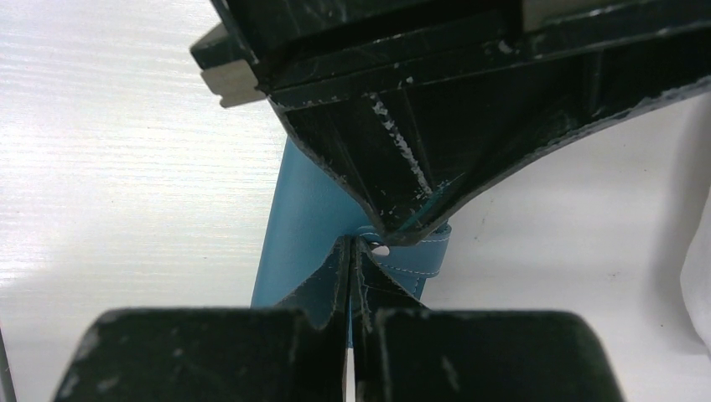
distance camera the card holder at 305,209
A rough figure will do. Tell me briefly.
About 6 in from the camera.
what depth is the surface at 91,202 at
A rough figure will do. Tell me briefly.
About 6 in from the camera.
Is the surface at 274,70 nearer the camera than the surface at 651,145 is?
yes
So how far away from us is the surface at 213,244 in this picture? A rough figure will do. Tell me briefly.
7 in from the camera.
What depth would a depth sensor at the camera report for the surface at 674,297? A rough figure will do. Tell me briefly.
Looks like 8 in.
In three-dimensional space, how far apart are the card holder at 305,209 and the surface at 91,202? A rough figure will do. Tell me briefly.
It's about 4 in.
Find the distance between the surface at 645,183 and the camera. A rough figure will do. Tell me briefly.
It's about 7 in away.
